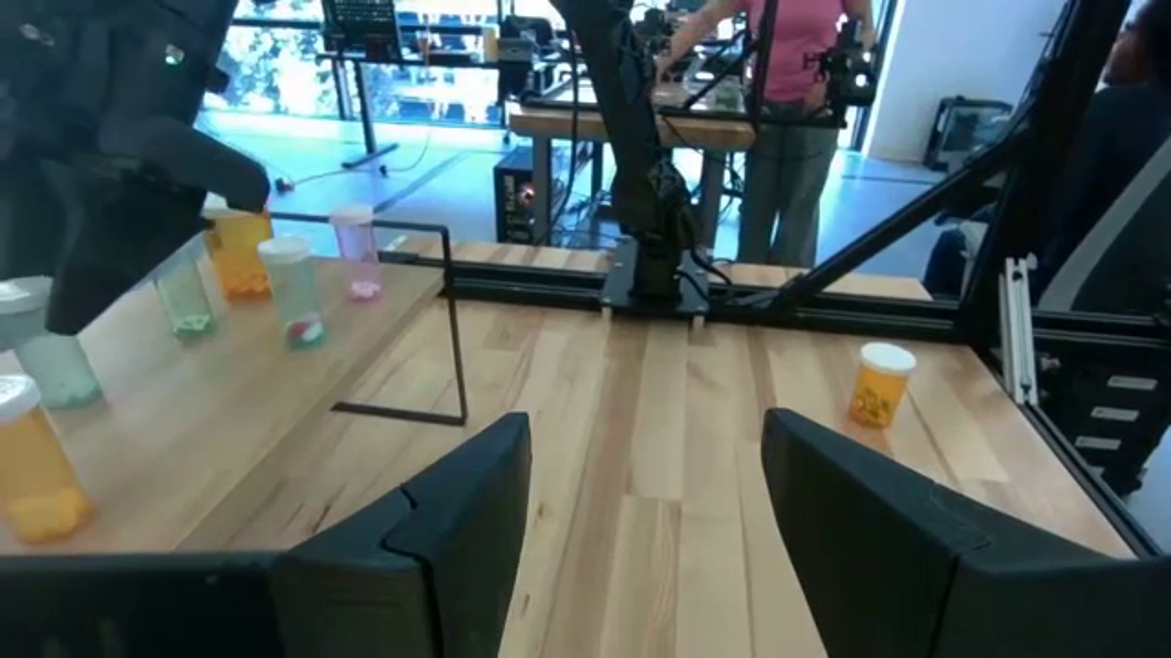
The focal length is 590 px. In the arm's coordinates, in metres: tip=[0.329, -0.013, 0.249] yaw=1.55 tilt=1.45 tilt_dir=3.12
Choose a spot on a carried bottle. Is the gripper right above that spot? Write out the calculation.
Carried bottle: at (50, 355)
Where the gripper would land: below the image
Offset right in the image: about -0.266 m
Offset up in the image: about 0.154 m
Image right, in the arm's axes = (cos(yaw), sin(yaw)) = (cos(1.55), sin(1.55)) = (0.021, 1.000)
Image up, in the arm's axes = (-sin(yaw), cos(yaw)) = (-1.000, 0.021)
Move = offset right * image right + offset up * image up = -0.266 * (0.021, 1.000) + 0.154 * (-1.000, 0.021) = (-0.160, -0.263) m
New position = tip + move = (0.329, -0.013) + (-0.160, -0.263) = (0.169, -0.276) m
Distance to move = sqrt((-0.160)^2 + (-0.263)^2) = 0.308 m
Lined up (within 0.02 m)? 0.308 >= 0.02, so no
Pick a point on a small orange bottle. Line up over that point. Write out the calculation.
Small orange bottle: at (46, 505)
Where the gripper would land: below the image
Offset right in the image: about -0.210 m
Offset up in the image: about 0.076 m
Image right, in the arm's axes = (cos(yaw), sin(yaw)) = (cos(1.55), sin(1.55)) = (0.021, 1.000)
Image up, in the arm's axes = (-sin(yaw), cos(yaw)) = (-1.000, 0.021)
Move = offset right * image right + offset up * image up = -0.210 * (0.021, 1.000) + 0.076 * (-1.000, 0.021) = (-0.080, -0.208) m
New position = tip + move = (0.329, -0.013) + (-0.080, -0.208) = (0.249, -0.221) m
Distance to move = sqrt((-0.080)^2 + (-0.208)^2) = 0.223 m
Lined up to begin with (within 0.02 m)? 0.223 >= 0.02, so no
